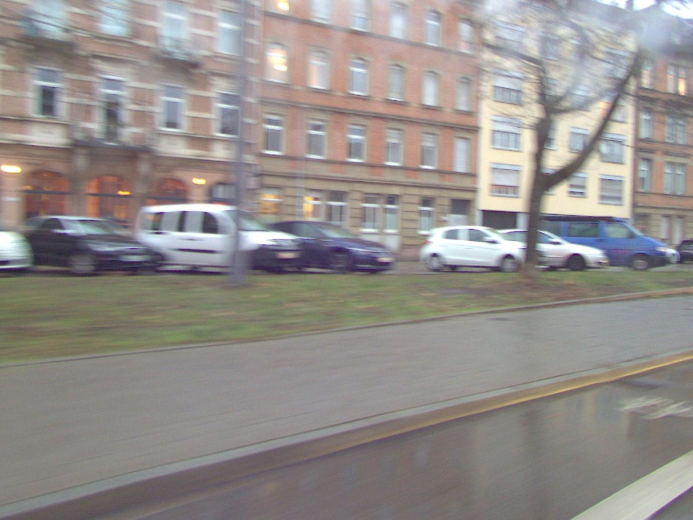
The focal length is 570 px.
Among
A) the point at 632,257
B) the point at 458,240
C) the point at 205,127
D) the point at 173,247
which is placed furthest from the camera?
the point at 205,127

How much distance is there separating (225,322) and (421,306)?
384cm

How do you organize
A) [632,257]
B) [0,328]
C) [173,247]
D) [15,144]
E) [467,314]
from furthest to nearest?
[15,144] → [632,257] → [173,247] → [467,314] → [0,328]

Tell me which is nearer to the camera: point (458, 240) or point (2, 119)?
point (458, 240)

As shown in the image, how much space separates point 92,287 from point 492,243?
12.2 m

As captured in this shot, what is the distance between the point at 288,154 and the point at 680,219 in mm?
31068

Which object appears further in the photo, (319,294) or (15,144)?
(15,144)

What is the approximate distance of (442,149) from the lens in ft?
106

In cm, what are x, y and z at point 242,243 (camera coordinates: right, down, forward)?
(-247, -37, 1332)

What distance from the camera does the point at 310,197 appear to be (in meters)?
31.0

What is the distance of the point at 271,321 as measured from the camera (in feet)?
26.5

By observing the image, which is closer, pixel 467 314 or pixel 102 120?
pixel 467 314

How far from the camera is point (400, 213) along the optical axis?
31.6m

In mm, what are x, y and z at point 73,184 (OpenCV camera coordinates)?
(-11400, -3032, 23082)

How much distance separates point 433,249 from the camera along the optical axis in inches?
755

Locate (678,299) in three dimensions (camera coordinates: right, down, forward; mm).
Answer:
(7486, 845, 13583)

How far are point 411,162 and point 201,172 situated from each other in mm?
11707

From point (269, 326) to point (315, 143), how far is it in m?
22.0

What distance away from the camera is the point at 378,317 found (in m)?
8.98

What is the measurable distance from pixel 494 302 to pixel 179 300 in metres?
5.93

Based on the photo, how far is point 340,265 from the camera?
48.5 ft

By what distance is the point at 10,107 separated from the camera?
2199 cm

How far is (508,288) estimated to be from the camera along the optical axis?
508 inches
